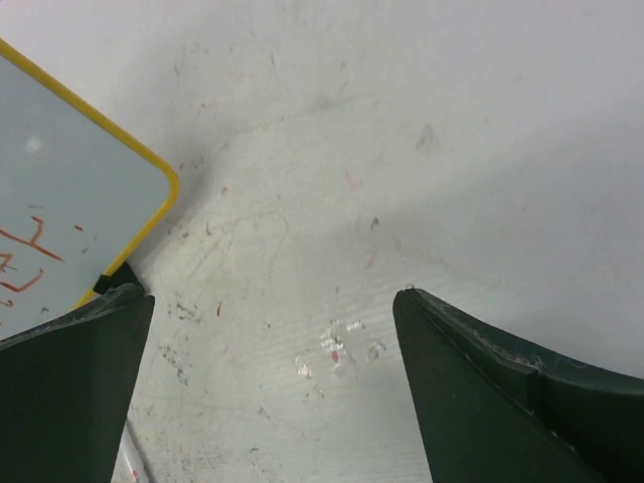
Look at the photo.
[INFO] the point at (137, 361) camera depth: 13.1cm.
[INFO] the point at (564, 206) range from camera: 21.3cm.
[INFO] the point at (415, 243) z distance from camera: 23.3cm.
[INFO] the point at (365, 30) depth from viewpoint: 27.9cm.
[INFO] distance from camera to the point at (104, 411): 10.6cm.
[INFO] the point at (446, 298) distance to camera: 22.0cm.
